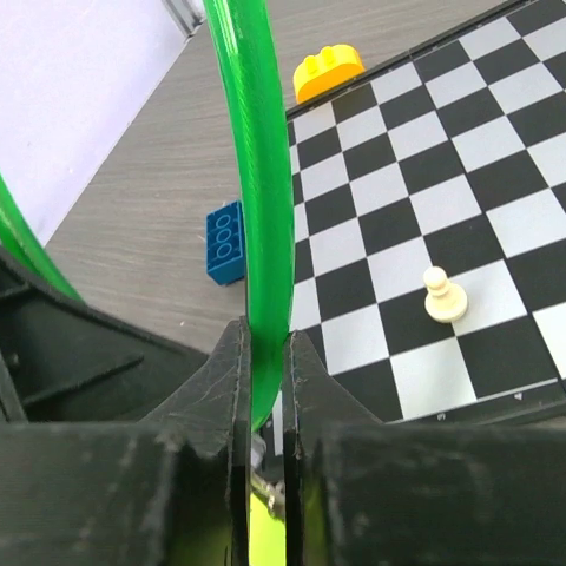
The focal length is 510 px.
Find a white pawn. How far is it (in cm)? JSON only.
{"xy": [445, 294], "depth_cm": 25.4}
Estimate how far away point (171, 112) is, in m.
0.610
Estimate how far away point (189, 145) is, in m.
0.542
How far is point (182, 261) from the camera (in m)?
0.435
